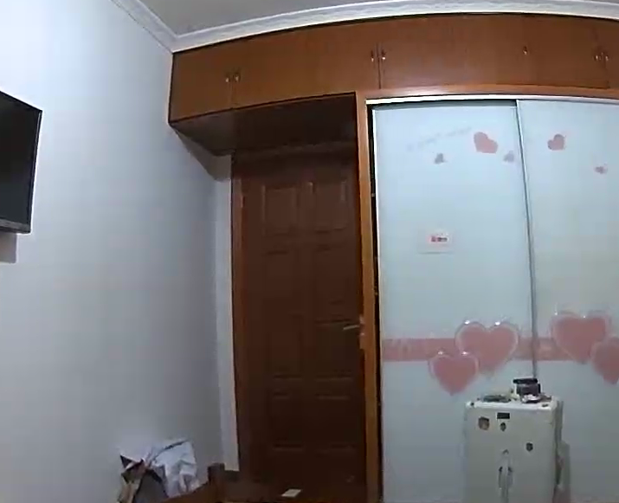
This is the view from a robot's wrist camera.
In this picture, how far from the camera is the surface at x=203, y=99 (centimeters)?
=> 272.7 centimeters
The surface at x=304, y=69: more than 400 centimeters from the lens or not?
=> no
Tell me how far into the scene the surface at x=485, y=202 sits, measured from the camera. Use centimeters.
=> 231.1 centimeters
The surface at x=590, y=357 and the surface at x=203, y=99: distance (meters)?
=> 2.254 meters
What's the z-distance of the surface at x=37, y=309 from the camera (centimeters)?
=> 170.0 centimeters
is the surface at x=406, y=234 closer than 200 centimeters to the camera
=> no
